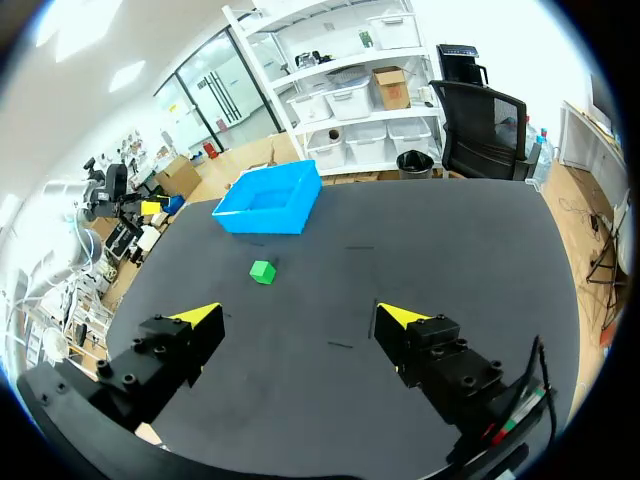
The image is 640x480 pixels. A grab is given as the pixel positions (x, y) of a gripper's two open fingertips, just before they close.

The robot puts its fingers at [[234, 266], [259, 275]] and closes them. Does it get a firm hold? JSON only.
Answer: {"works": false, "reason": "finger_hits_object"}

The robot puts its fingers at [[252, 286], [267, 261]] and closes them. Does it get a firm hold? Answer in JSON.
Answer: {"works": true}

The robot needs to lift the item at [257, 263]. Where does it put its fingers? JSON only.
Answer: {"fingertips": [[262, 291], [268, 259]]}

